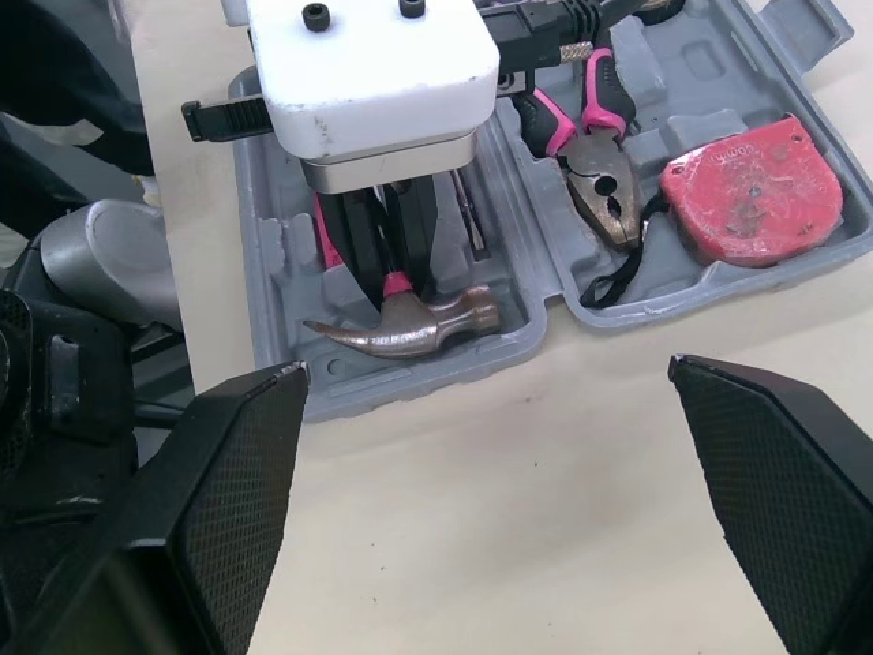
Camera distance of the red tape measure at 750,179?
21.2 centimetres
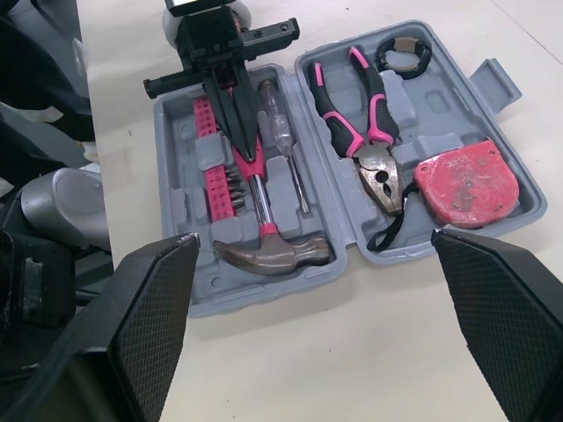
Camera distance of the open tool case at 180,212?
25.8 centimetres
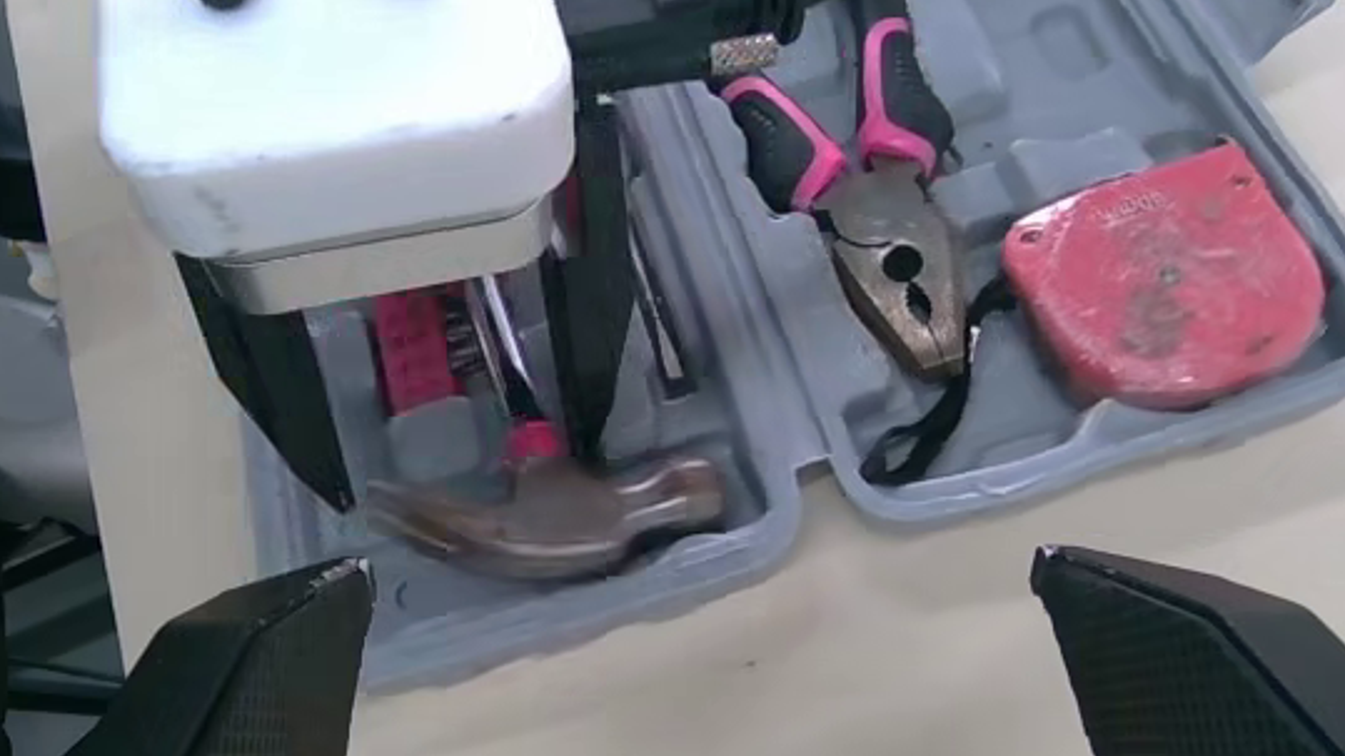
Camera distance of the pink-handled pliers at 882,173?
23.5 centimetres
